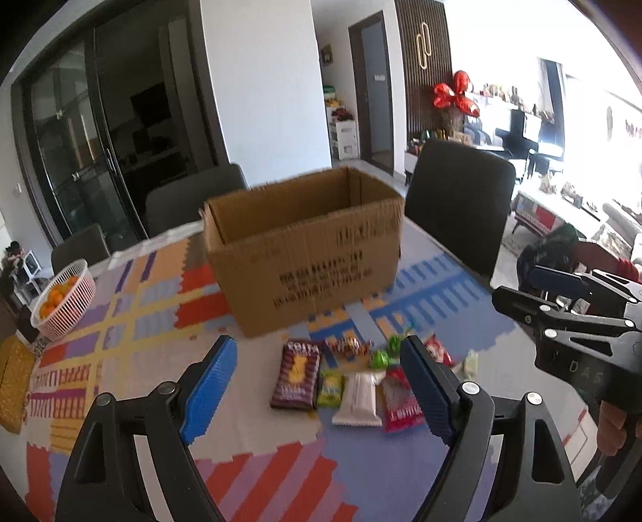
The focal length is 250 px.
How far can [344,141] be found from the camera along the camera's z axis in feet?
10.652

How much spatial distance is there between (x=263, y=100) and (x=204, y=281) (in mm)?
1146

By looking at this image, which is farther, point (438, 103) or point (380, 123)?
point (380, 123)

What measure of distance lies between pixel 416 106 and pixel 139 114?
3.461 m

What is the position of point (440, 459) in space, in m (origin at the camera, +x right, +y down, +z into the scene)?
(0.123, 0.187, 0.173)

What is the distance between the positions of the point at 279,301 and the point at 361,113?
356.5cm

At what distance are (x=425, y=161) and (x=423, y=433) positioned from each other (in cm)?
81.6

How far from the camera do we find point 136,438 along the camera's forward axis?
0.664 ft

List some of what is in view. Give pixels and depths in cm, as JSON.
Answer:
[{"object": "cardboard box", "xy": [308, 257], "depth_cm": 26.8}, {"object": "red packet", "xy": [400, 402], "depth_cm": 22.1}, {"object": "dark Costa packet", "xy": [295, 379], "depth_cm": 25.2}, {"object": "patterned desk", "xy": [120, 320], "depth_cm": 37.2}, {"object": "white packet", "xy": [358, 397], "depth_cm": 22.3}]

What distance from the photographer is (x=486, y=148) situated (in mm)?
2346

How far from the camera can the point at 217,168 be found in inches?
28.03

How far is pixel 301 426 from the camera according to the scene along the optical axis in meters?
0.227

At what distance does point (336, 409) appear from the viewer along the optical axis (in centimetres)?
23.8

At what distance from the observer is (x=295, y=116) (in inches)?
46.43

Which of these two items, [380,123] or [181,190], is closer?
[181,190]

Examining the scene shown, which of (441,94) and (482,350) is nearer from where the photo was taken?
(482,350)

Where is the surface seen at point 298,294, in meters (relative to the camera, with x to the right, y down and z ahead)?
(-0.024, 0.026, 0.299)

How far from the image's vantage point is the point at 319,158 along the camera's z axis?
1.384m
